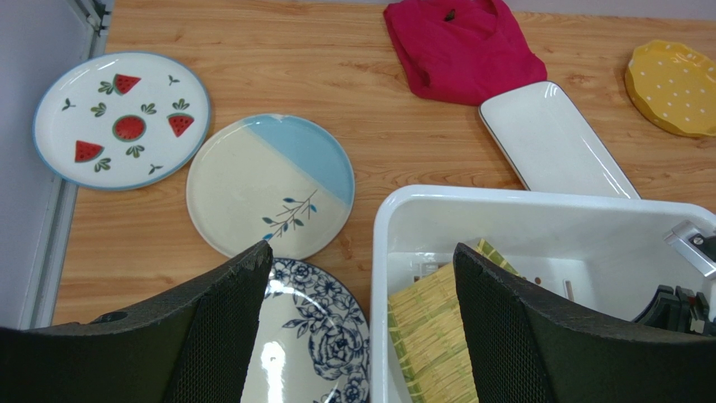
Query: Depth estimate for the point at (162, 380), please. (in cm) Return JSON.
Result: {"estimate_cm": 7.0}
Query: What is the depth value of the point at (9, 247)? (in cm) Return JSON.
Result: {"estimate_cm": 40.0}
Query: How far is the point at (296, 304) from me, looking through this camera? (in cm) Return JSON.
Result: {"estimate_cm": 41.7}
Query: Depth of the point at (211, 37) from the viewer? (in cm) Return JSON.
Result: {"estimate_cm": 54.5}
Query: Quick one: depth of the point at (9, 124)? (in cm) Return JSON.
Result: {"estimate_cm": 41.9}
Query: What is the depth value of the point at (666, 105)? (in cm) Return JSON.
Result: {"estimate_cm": 60.7}
